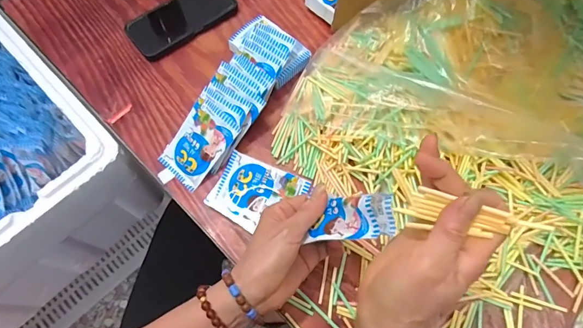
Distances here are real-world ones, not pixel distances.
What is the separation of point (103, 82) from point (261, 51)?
24.1 cm

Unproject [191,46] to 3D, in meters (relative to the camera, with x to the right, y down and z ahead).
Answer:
(-0.152, -0.180, 0.561)

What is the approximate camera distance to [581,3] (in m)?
0.44

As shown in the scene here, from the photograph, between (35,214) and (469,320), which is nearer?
(469,320)

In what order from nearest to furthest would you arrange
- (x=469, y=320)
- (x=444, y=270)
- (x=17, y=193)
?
(x=444, y=270)
(x=469, y=320)
(x=17, y=193)

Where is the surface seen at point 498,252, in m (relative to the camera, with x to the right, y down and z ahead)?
(0.240, 0.103, 0.426)

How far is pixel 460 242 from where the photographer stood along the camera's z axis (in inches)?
9.96

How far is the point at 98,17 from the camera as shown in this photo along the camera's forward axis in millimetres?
590

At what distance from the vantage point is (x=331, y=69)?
0.51 m

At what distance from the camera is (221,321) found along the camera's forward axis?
1.035 ft

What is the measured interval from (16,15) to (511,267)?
0.81m

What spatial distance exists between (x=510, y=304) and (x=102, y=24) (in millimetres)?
688

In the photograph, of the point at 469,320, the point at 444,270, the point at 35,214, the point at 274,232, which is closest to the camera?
the point at 444,270

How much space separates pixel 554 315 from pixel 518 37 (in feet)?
1.07

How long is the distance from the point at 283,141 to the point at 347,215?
19.2 centimetres

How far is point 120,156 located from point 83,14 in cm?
27.3

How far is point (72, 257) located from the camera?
1.872 feet

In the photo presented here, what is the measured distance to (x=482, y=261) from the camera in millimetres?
250

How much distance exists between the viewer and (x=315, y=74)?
19.80 inches

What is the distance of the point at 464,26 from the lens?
1.513 feet

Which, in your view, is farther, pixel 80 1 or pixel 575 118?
pixel 80 1

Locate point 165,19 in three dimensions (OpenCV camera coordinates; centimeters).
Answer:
(-24.2, -27.8, 70.5)

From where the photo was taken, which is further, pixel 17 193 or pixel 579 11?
pixel 17 193
